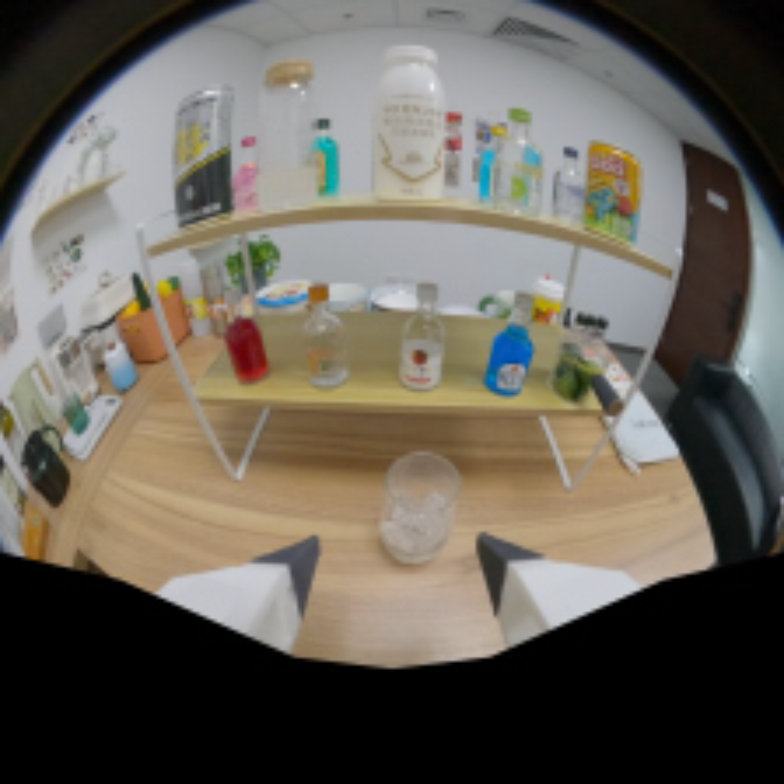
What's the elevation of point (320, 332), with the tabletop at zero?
About 21.9 cm
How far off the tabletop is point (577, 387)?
About 17.8 cm
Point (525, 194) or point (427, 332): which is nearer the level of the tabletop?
Point (427, 332)
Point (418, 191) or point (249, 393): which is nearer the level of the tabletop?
Point (249, 393)
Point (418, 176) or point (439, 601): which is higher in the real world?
Point (418, 176)
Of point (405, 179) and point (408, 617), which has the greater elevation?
Point (405, 179)
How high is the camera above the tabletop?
About 34.2 cm
